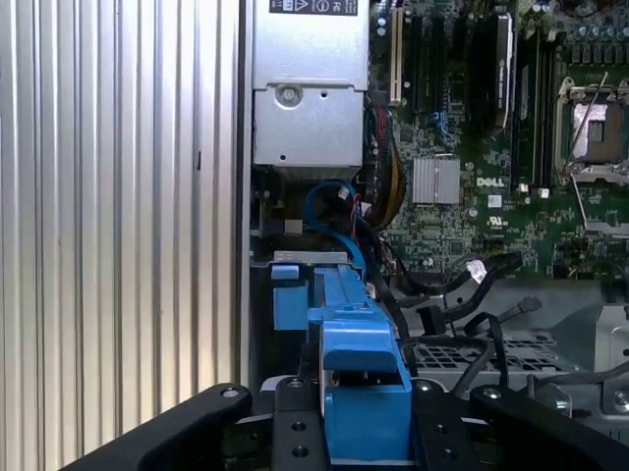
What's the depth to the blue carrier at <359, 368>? Around 103 mm.
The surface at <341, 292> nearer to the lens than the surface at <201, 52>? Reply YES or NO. YES
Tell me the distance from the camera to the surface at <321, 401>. Close to 102 mm.
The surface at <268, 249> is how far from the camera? 260 mm from the camera.
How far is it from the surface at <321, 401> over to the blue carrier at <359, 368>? roughly 13 mm
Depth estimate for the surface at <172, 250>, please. Close to 391 mm.
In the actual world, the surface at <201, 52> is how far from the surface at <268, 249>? Estimated: 241 mm.
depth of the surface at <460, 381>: Looks like 199 mm.
